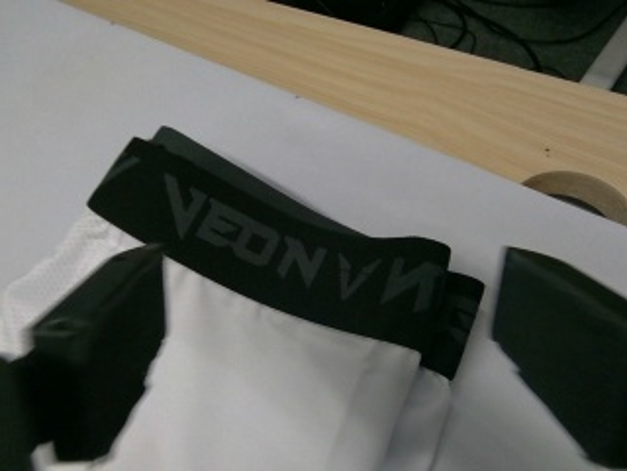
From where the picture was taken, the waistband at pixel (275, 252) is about 15.9 cm away.
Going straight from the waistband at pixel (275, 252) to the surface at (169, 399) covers 6.9 cm.
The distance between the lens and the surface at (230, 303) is 15.6 cm.
